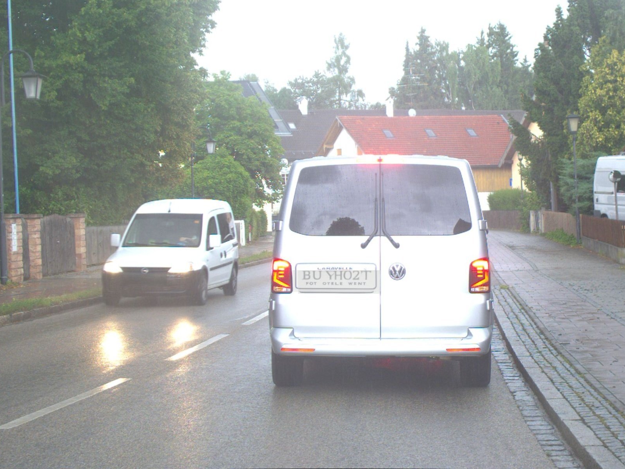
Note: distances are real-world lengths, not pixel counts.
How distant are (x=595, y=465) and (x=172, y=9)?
26.3 m

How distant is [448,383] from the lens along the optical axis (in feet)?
34.2

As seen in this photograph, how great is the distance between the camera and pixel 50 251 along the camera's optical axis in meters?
29.7

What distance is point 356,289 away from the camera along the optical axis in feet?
34.5

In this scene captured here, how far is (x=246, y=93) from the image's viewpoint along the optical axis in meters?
71.5

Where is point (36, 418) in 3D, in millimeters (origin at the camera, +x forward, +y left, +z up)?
(9872, 2030, -1342)

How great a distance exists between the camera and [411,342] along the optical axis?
10477mm

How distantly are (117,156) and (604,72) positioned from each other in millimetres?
20745

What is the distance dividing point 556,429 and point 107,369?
16.0 ft

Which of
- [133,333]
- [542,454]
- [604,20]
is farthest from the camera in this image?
[604,20]

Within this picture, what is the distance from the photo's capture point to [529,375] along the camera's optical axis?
10.4m

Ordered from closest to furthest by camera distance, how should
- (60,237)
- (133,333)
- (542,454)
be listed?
(542,454) → (133,333) → (60,237)

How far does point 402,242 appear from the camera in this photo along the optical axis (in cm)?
1046

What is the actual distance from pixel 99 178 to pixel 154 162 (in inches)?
220

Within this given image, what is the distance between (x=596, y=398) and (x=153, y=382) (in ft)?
13.5

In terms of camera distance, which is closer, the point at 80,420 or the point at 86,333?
the point at 80,420

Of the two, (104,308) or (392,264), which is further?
(104,308)

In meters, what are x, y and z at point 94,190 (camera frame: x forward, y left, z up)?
(33.87, 5.51, 1.10)

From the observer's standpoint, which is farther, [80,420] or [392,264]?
[392,264]

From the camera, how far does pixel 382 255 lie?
1051 cm

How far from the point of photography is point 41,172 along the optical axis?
33413mm

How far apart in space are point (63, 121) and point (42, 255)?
13.5ft

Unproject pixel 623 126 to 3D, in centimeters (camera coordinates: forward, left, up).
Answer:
(4488, -1047, 359)
